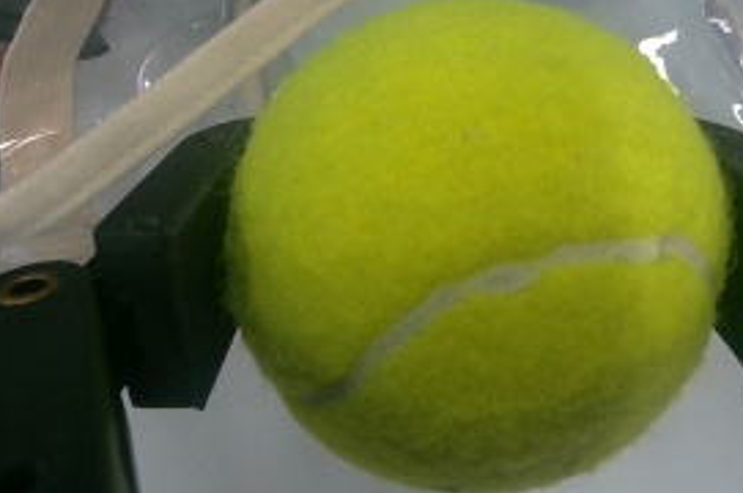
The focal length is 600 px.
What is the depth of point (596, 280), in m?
0.068
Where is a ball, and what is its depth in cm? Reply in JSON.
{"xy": [478, 239], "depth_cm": 6.7}
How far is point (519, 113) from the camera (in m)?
0.071
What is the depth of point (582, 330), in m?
0.068
